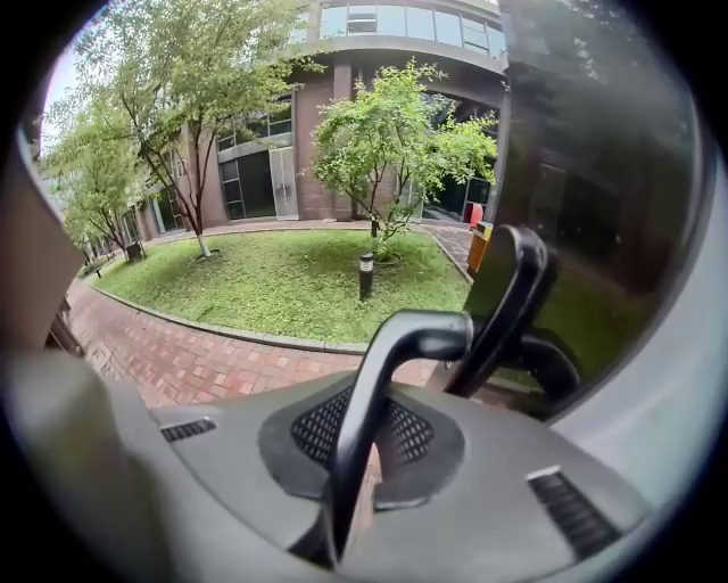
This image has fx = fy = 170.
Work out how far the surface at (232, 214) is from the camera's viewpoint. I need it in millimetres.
Roughly 5699 mm.
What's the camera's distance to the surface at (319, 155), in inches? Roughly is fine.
That's 79 in.
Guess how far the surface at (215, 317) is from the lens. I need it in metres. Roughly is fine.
About 1.58 m.
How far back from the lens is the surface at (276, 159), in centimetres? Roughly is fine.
I'd estimate 460 cm.
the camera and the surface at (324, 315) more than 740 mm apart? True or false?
True
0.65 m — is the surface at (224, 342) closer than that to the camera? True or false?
False
